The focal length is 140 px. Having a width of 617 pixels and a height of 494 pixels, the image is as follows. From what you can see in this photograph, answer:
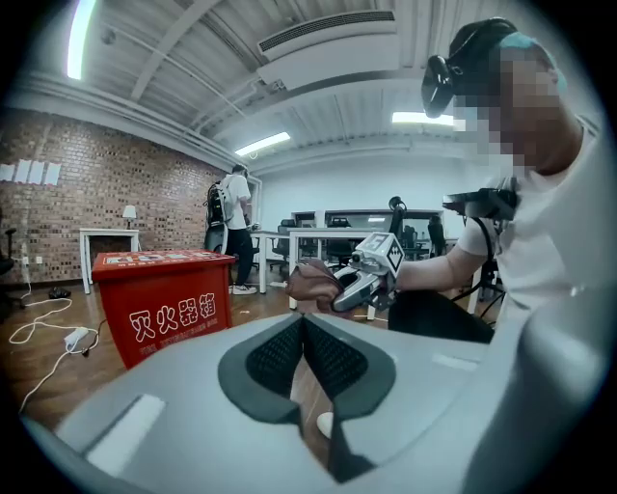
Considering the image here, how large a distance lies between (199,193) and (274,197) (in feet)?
5.221

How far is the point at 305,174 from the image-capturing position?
2956 millimetres

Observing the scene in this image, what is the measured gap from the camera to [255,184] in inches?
123.39

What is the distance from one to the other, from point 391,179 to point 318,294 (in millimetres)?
2948

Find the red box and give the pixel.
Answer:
(169, 301)

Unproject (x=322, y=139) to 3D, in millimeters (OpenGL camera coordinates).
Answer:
(292, 2095, -2488)

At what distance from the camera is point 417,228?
100.61 inches

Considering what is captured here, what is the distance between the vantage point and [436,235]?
5.545ft

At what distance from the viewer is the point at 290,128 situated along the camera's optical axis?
220.5 centimetres

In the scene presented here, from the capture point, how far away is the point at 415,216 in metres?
2.395

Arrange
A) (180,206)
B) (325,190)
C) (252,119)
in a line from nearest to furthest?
(252,119), (180,206), (325,190)

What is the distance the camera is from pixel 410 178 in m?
2.222

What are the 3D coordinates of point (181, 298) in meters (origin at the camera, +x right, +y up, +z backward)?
(-0.273, -0.115, -0.249)

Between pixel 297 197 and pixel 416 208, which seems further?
pixel 297 197

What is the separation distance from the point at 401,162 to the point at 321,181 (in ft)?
5.307

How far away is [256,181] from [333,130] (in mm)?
1946

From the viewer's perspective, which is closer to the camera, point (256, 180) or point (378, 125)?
point (378, 125)

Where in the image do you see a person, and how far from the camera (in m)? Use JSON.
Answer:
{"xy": [232, 227], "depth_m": 1.289}

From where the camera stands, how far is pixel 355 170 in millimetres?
2586
